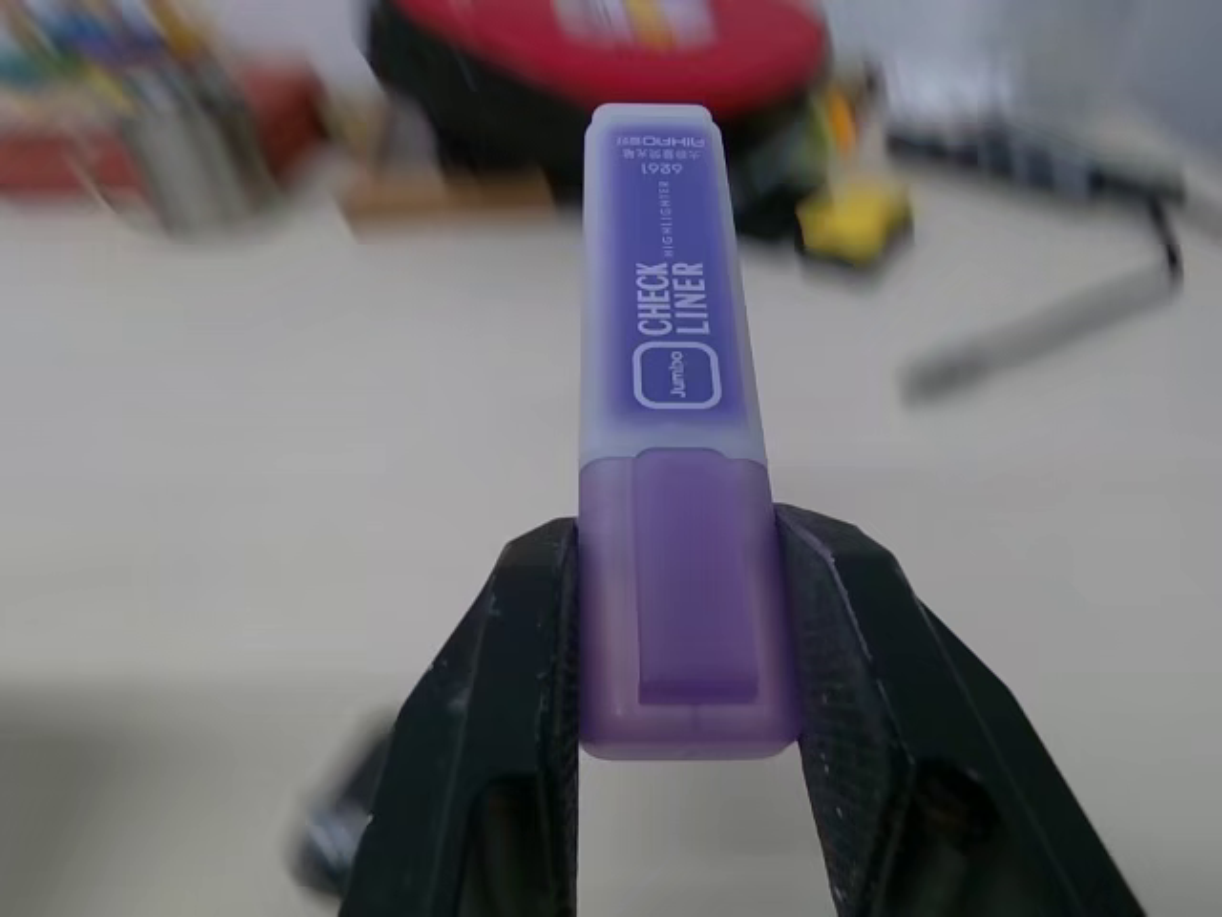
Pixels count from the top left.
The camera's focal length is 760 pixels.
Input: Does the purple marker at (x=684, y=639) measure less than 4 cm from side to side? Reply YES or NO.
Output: YES
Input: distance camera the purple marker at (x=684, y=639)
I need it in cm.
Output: Depth: 8.3 cm.
